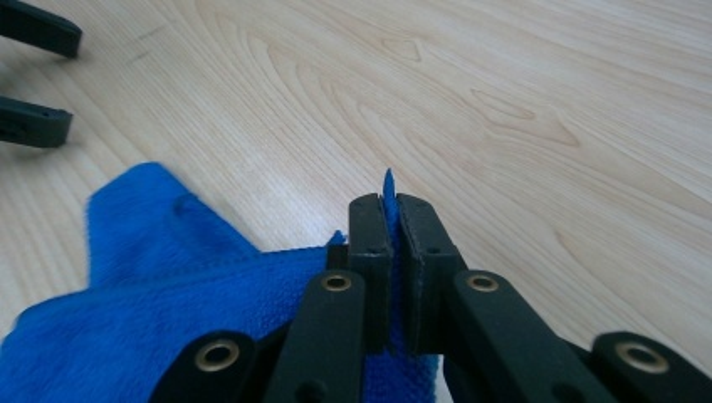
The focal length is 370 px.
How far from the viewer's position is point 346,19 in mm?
247

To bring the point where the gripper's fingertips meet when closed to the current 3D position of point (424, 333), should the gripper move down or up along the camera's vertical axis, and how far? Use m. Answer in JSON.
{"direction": "down", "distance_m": 0.020}

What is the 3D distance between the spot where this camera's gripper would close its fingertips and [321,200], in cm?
6.4

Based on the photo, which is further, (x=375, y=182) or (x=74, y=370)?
(x=375, y=182)

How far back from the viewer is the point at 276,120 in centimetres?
20.2

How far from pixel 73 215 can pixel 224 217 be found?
0.08 metres

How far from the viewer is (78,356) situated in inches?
4.56

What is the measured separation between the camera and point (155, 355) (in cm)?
11.4

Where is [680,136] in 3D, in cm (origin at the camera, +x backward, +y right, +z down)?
(-17.2, 15.5, -3.1)

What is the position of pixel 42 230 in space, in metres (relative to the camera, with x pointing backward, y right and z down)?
(-0.177, -0.152, 0.014)

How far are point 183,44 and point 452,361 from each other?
0.868ft

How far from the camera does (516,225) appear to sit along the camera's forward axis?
6.11 inches

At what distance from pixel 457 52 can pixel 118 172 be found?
203mm

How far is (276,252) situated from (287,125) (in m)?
0.09

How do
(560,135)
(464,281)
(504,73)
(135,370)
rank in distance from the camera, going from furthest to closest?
1. (504,73)
2. (560,135)
3. (135,370)
4. (464,281)

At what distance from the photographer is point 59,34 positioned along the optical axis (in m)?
0.23

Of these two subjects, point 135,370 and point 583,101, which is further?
point 583,101

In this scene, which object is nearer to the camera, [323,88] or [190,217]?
[190,217]

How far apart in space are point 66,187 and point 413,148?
0.18 meters

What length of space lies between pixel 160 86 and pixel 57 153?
68mm

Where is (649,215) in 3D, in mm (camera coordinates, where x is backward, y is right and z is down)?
(-152, 124, 6)

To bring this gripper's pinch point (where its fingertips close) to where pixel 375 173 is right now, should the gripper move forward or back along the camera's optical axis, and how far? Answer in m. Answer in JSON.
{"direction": "forward", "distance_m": 0.064}

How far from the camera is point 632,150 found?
0.17 meters

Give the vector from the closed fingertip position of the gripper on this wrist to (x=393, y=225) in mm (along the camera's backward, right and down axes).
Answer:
(15, 1, -2)

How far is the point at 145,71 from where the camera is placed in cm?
23.7

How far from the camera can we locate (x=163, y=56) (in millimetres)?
244

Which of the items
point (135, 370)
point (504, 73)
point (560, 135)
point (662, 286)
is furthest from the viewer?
point (504, 73)
